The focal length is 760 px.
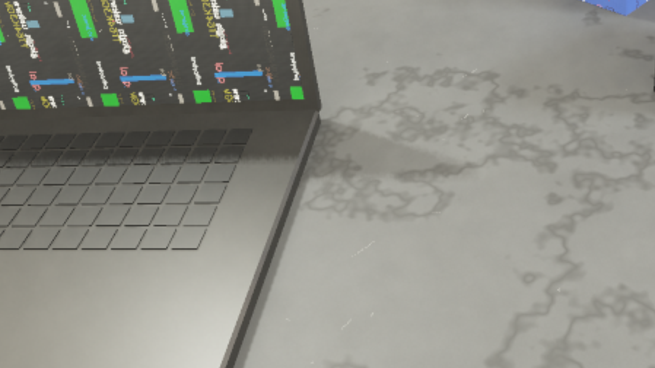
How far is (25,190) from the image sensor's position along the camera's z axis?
20.67 inches

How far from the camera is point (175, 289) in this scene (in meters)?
0.428

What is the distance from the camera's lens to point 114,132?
0.559m

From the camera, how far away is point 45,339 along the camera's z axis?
0.421m

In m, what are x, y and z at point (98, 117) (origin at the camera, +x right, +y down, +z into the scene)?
(-0.165, -0.049, 0.578)

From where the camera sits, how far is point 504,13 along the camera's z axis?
1.972 feet

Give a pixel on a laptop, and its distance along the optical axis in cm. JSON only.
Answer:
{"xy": [47, 100], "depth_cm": 58.1}

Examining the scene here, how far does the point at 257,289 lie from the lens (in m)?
0.423

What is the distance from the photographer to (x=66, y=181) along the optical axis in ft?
1.720

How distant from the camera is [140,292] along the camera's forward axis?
432 mm
